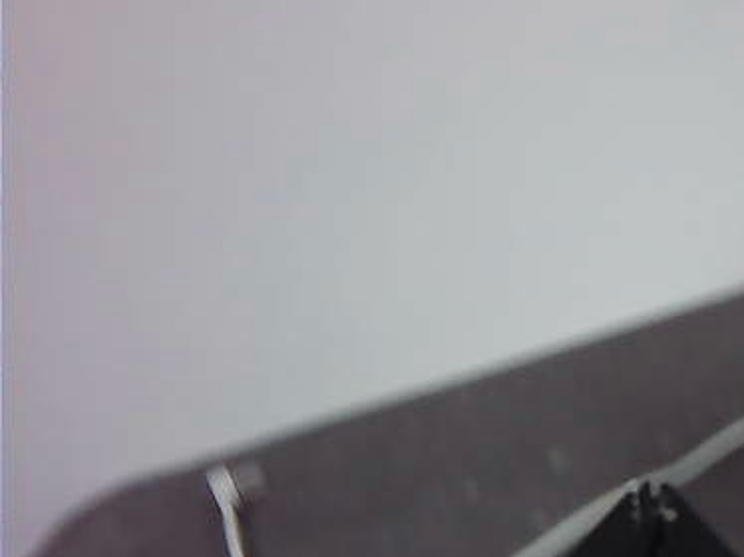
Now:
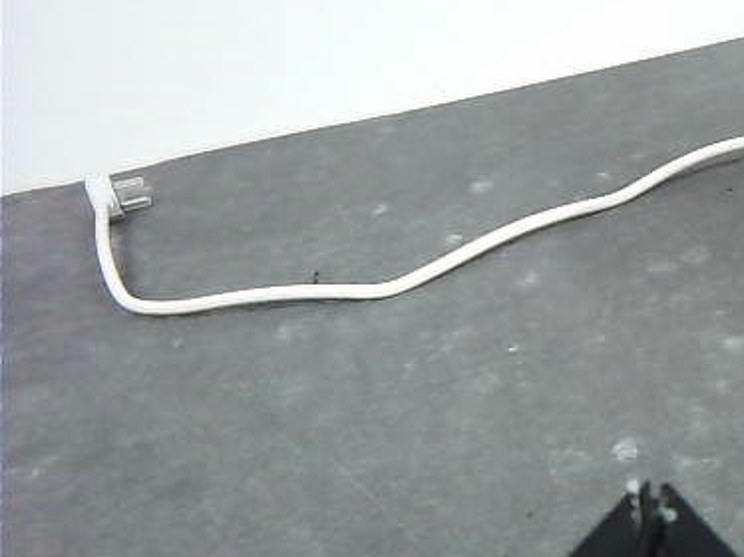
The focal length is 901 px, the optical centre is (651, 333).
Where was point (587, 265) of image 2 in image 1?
hidden
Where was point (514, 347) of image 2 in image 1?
out of view
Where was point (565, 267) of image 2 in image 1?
hidden
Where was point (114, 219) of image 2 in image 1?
[238, 513]
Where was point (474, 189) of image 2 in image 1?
[552, 463]
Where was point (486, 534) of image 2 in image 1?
out of view
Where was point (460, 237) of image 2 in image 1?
[546, 518]
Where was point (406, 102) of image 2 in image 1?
[479, 364]
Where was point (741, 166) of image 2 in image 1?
out of view
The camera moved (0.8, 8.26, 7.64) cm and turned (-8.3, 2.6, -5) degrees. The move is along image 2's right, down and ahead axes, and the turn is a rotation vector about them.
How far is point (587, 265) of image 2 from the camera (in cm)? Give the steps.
Same point in image 1: hidden, so can't triangulate
Depth ≈ 45.8 cm
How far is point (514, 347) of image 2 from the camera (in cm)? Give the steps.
Same point in image 1: out of view, so can't triangulate
Depth ≈ 40.6 cm
